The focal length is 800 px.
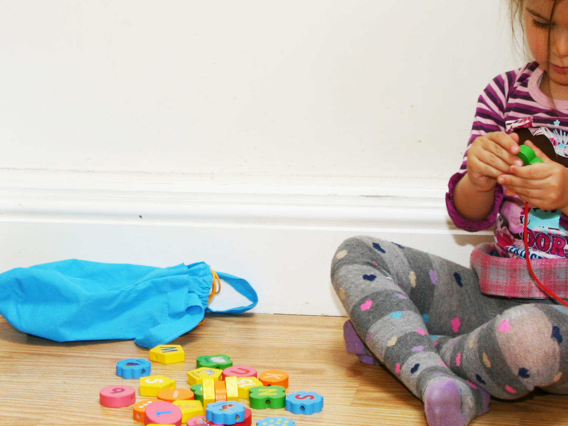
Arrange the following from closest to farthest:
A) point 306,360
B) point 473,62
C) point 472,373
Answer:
point 472,373 < point 306,360 < point 473,62

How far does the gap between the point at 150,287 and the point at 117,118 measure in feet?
1.14

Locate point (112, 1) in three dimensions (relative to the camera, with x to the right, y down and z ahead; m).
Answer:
(-0.30, -0.37, 1.38)

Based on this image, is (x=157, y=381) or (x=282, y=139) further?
(x=282, y=139)

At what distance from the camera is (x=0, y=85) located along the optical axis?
4.62 feet

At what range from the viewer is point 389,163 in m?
1.41

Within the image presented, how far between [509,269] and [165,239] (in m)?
0.57

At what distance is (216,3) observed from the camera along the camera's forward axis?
1371mm

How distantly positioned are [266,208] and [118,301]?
0.31m

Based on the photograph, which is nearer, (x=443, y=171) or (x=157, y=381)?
(x=157, y=381)

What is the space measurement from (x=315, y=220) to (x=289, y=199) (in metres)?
0.06

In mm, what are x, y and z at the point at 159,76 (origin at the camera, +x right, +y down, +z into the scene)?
(-222, -243, 1402)

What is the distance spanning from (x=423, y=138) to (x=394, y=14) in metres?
0.22

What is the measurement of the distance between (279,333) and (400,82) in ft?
1.55

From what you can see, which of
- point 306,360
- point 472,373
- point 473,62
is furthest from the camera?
point 473,62

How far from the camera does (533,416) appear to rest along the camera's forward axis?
1.00 m

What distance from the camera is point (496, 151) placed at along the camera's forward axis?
3.44ft

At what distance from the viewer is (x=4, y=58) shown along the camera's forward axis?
55.1 inches

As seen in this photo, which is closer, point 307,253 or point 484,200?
point 484,200

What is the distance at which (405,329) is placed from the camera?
3.41ft

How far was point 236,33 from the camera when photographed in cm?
138

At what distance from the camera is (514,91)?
1.21 meters

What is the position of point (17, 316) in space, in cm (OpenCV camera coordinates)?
(-42, 16, 122)
